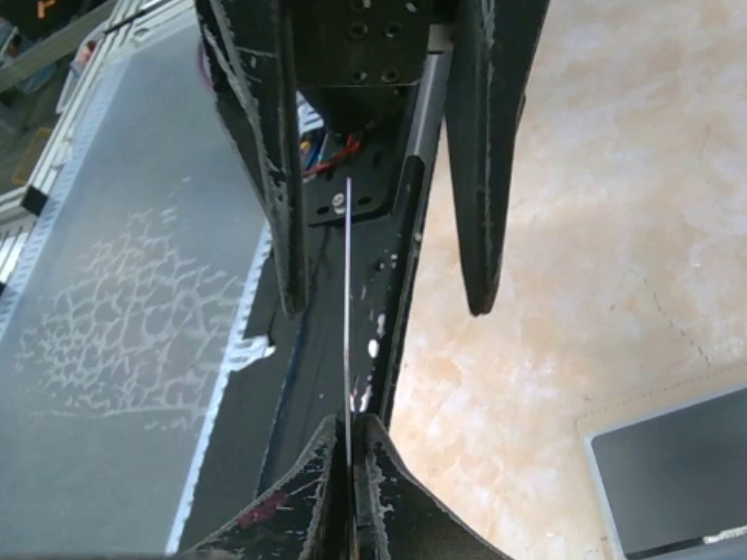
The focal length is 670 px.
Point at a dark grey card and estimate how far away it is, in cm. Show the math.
Position in the image: (729, 464)
Edge pixels: (706, 401), (743, 524)
Apparent size = √((743 − 706)² + (524 − 401)²) = 128 px
Physical size ≈ 5.0 cm
Depth = focal length × physical size ÷ apparent size = 670 × 5.0 ÷ 128 = 26.2 cm
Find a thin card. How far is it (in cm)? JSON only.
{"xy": [347, 303], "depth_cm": 42.0}
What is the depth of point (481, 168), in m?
0.143
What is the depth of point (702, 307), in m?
0.301
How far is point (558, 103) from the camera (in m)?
0.409
